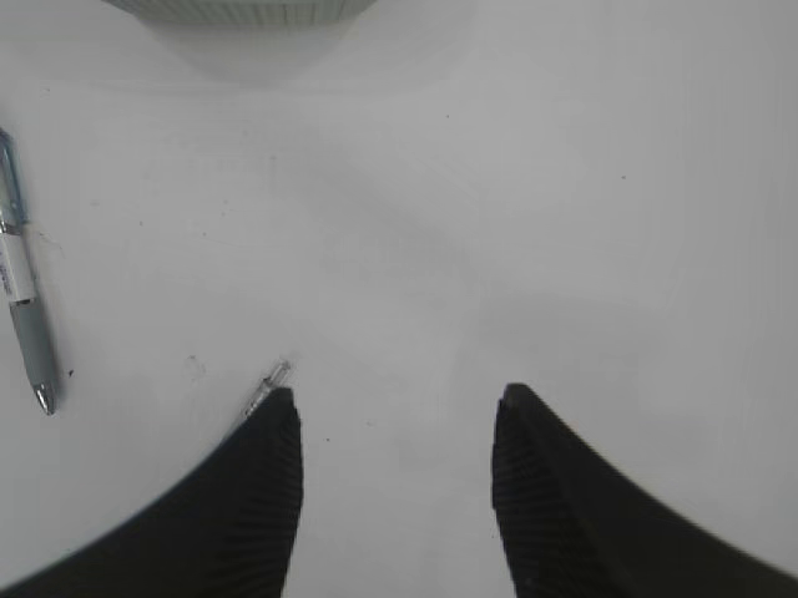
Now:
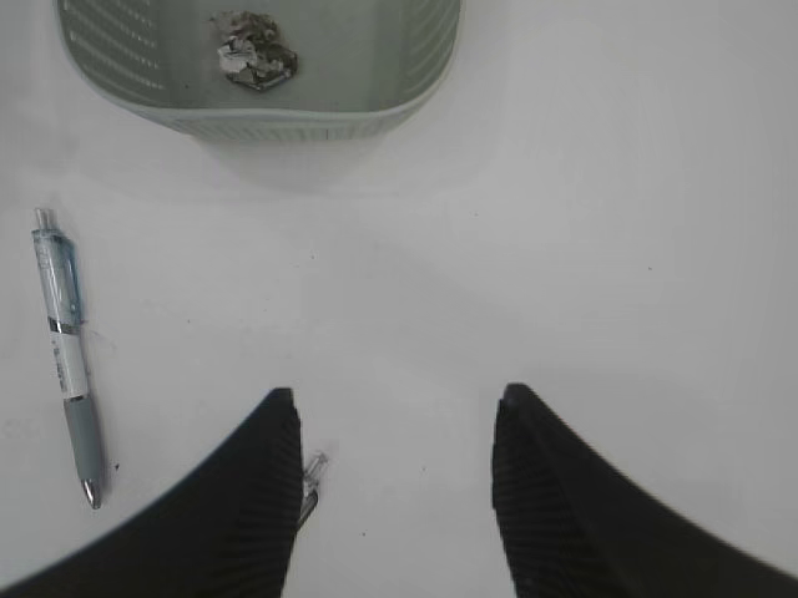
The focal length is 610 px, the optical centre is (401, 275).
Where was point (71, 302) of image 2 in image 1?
[12, 200]
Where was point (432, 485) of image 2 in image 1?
[396, 392]
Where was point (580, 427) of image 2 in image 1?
[545, 337]
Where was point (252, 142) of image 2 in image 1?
[204, 27]
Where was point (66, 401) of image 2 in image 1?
[12, 304]
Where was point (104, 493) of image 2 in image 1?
[58, 400]
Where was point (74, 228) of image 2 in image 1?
[9, 118]
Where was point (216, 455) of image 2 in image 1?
on the gripper
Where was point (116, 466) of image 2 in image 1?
[70, 373]
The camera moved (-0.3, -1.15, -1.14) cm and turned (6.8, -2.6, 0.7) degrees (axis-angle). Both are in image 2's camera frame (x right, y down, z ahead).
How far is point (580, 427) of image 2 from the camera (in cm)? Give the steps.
In image 1: (545, 337)
Lens distortion: small
Corrected for the turn = (545, 337) rotated by (-6.8, 2.6, -0.7) degrees = (579, 411)
Parallax in y = 411 − 427 = -16 px
Pixels from centre = 411 − 275 = 136 px
Depth = (focal length × move down − pixels from centre × move ahead) ÷ parallax = (610 × (-1.15) − 136 × (-1.14)) ÷ (-16) = (-701.5 − (-155.04)) ÷ (-16) = -546.46 ÷ (-16) = 34.2 cm
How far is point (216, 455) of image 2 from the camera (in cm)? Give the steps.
In image 1: it moves with the camera, so can't triangulate
Estimated depth ≈ 9.0 cm
